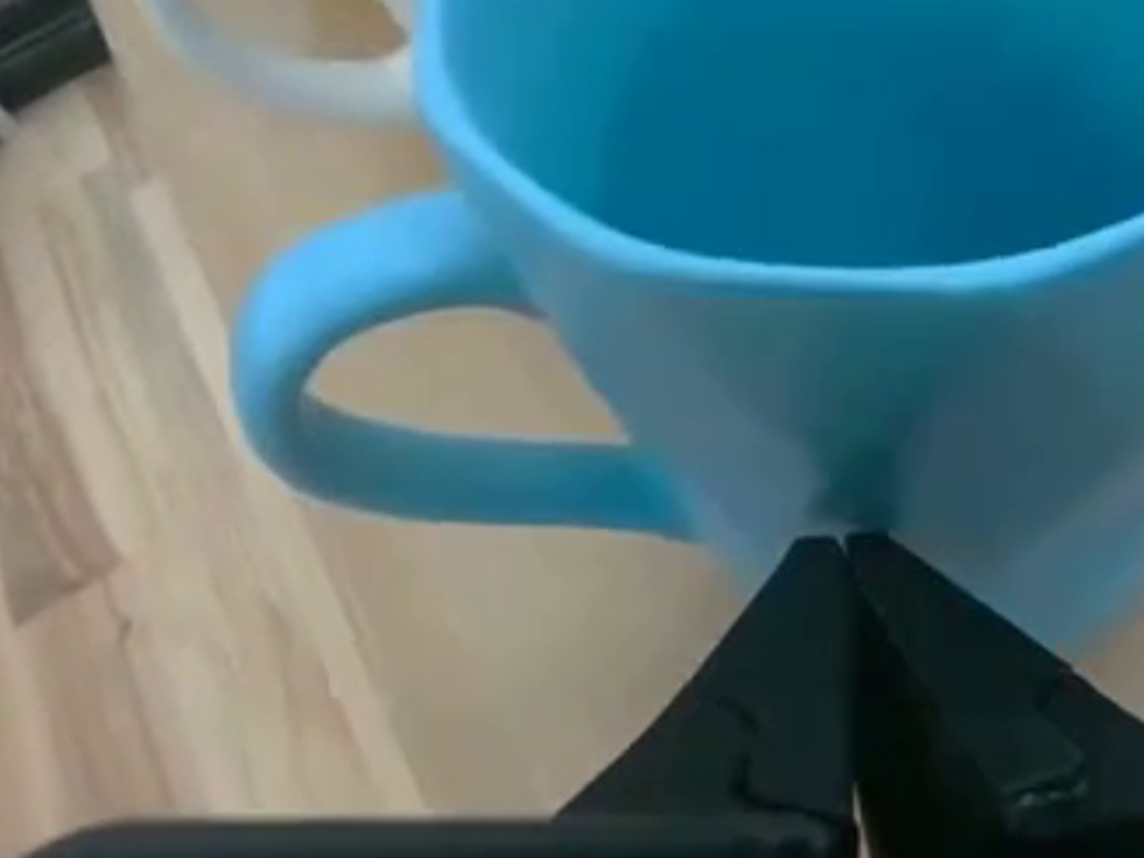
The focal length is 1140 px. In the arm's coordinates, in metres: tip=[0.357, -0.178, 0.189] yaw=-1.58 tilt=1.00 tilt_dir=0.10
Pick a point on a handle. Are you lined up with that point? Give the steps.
Handle: pixel (397, 264)
Where the gripper would land if lowered straight down: (832, 574)
Error right in the image ~ -0.038 m
Error up in the image ~ 0.024 m
Image right, in the arm's axes = (cos(yaw), sin(yaw)) = (cos(-1.58), sin(-1.58)) = (-0.009, -1.000)
Image up, in the arm's axes = (-sin(yaw), cos(yaw)) = (1.000, -0.009)
Move = error right * image right + error up * image up = -0.038 * (-0.009, -1.000) + 0.024 * (1.000, -0.009) = (0.024, 0.038) m
New position = tip + move = (0.357, -0.178) + (0.024, 0.038) = (0.381, -0.140) m
Length of the move = sqrt(0.024**2 + 0.038**2) = 0.045 m
Lined up (within 0.02 m)? 0.045 >= 0.02, so no
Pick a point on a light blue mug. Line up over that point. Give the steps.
Light blue mug: pixel (918, 26)
Where the gripper would land if lowered straight down: (832, 574)
Error right in the image ~ 0.015 m
Error up in the image ~ 0.065 m
Image right, in the arm's axes = (cos(yaw), sin(yaw)) = (cos(-1.58), sin(-1.58)) = (-0.009, -1.000)
Image up, in the arm's axes = (-sin(yaw), cos(yaw)) = (1.000, -0.009)
Move = error right * image right + error up * image up = 0.015 * (-0.009, -1.000) + 0.065 * (1.000, -0.009) = (0.065, -0.016) m
New position = tip + move = (0.357, -0.178) + (0.065, -0.016) = (0.422, -0.194) m
Length of the move = sqrt(0.065**2 + (-0.016)**2) = 0.067 m
Lined up before the move (within 0.02 m)? 0.067 >= 0.02, so no
